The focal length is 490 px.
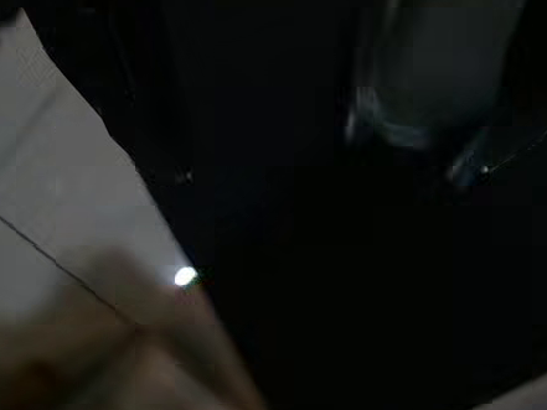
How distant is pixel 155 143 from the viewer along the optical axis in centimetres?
9.0

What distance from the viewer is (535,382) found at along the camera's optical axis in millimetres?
663

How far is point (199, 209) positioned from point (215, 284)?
10.4cm

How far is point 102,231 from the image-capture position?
667 mm

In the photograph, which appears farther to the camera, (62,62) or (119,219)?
(119,219)

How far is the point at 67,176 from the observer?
0.664m

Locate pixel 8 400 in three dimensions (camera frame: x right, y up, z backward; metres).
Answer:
(-0.405, -0.300, -0.740)

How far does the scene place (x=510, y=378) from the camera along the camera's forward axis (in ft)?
2.173

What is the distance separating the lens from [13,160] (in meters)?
0.667

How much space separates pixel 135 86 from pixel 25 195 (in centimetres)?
66.9

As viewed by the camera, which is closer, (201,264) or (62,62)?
(62,62)

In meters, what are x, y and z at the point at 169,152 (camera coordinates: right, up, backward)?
(-0.020, 0.010, -0.094)

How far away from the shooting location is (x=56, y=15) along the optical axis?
0.067 metres

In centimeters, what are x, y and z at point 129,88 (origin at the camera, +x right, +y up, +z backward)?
(-2.2, 1.8, -7.6)

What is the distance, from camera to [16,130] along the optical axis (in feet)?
2.179

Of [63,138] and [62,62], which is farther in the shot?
[63,138]

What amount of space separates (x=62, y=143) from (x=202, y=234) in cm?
22.1

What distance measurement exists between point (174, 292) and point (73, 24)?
630mm

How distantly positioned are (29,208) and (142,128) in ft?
2.169

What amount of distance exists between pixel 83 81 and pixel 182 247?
60.1 centimetres

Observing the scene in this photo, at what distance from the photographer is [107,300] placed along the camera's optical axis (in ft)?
2.229
